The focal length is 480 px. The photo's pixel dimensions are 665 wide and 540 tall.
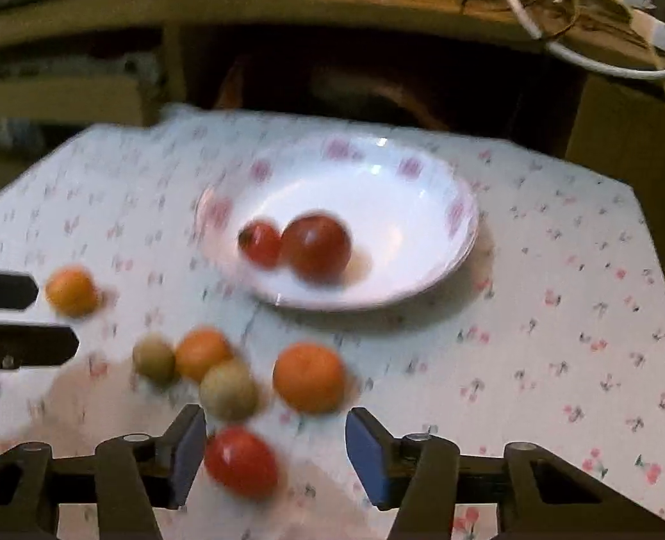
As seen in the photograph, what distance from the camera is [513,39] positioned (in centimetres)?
34.0

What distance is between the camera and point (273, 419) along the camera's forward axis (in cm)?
22.5

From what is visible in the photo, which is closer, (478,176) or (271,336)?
(271,336)

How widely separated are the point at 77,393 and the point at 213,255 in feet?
0.369

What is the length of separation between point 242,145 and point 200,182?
66 mm

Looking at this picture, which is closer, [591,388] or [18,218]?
[591,388]

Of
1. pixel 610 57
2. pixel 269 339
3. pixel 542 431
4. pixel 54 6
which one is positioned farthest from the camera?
pixel 54 6

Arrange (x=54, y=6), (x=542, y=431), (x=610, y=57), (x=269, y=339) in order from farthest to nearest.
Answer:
(x=54, y=6) > (x=610, y=57) > (x=269, y=339) > (x=542, y=431)

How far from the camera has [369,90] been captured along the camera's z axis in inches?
18.48

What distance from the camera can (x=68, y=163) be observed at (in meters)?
0.405

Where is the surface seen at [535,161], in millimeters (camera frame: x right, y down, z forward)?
(183, -98, 391)

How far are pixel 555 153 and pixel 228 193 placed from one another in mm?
310

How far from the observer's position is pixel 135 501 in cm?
6.5

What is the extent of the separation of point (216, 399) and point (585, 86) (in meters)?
0.385

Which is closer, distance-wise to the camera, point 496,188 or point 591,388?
point 591,388

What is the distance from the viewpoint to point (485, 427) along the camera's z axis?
0.220m

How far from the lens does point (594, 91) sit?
1.152ft

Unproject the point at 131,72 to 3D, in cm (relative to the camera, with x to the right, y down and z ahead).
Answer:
(-21.8, -22.6, 46.4)

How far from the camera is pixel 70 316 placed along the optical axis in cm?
26.4

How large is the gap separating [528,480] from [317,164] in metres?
0.315

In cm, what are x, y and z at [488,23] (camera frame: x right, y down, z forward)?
(13.2, -20.3, 33.9)

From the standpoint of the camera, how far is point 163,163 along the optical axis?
40.1cm

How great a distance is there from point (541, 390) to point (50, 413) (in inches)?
10.60
